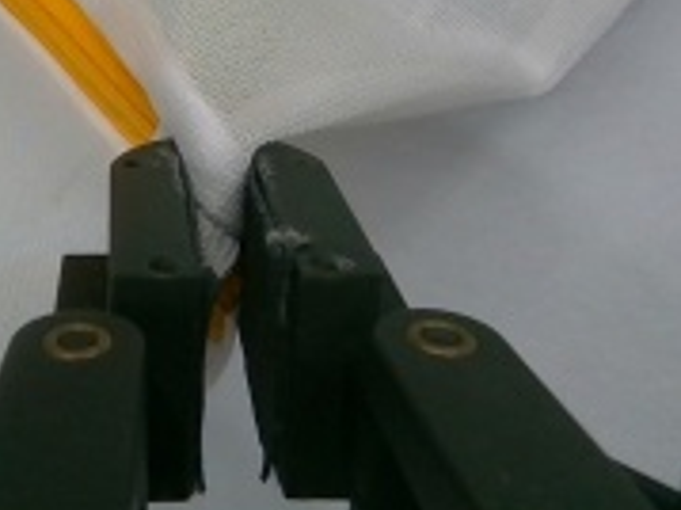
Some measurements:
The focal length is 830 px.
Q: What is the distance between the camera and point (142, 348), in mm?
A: 71 mm.
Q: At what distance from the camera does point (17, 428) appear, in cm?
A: Looks like 6.0 cm.
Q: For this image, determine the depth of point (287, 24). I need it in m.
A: It's roughly 0.131 m from the lens.
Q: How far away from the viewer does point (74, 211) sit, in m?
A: 0.146 m from the camera.
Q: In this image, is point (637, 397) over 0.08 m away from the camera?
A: Yes
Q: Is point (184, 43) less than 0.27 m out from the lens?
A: Yes
